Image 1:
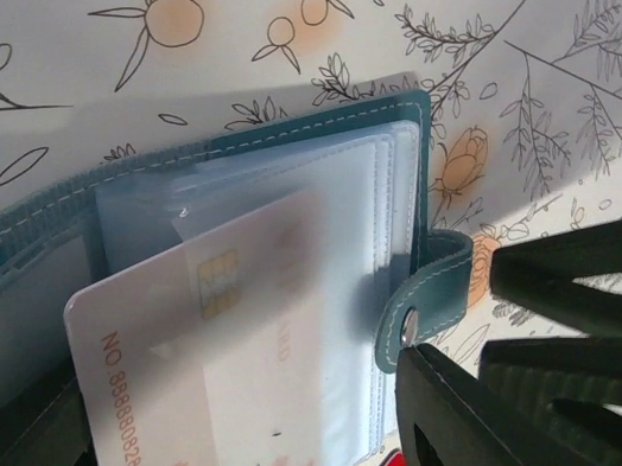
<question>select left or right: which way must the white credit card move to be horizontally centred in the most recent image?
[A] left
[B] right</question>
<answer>[B]</answer>
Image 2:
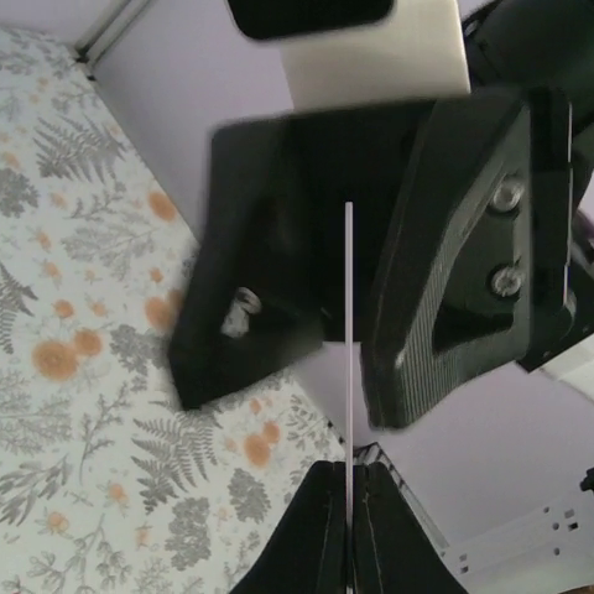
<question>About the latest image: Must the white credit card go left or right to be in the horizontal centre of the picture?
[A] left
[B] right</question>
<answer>[A]</answer>
